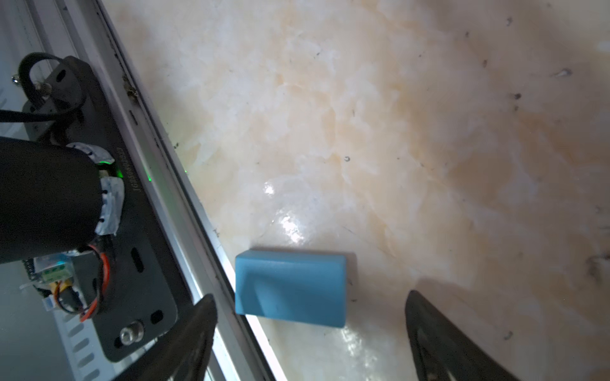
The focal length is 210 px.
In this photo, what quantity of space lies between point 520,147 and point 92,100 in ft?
0.843

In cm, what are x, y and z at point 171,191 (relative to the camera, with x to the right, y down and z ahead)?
(-9.2, 0.3, 14.5)

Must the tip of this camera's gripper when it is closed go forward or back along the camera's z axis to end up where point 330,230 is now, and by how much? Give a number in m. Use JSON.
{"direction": "forward", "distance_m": 0.020}

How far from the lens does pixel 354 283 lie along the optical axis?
112 millimetres

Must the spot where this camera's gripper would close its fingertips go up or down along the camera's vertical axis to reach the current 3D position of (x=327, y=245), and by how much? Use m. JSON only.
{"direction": "up", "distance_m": 0.021}

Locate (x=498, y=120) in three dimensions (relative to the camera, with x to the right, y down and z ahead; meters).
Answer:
(0.087, -0.028, 0.097)

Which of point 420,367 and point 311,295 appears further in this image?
point 311,295

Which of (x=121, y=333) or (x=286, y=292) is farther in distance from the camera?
(x=121, y=333)

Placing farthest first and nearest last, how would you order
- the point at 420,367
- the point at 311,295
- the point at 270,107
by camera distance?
the point at 270,107, the point at 311,295, the point at 420,367

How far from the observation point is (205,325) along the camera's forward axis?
0.090 metres

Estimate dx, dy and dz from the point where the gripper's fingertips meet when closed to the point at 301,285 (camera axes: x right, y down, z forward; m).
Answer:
(-0.003, -0.006, 0.009)

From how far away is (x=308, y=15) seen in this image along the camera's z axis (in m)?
0.122

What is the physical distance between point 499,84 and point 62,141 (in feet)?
0.905

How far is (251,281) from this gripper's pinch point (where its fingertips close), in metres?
0.034

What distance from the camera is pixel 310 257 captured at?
0.111 metres

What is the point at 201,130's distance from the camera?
13.9 centimetres

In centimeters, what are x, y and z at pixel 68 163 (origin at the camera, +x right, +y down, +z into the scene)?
(-13.3, -1.2, 11.9)

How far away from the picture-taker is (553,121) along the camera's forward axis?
92 millimetres

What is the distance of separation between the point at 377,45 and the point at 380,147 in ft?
0.165

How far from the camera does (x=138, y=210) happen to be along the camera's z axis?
5.45 inches

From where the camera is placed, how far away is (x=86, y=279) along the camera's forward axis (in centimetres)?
14.4

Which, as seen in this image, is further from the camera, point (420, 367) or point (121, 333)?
point (121, 333)

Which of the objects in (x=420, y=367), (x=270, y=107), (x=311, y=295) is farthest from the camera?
(x=270, y=107)

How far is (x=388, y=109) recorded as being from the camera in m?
0.110

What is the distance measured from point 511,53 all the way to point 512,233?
0.248 ft

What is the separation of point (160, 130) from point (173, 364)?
0.134 m

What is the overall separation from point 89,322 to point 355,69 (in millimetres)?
241
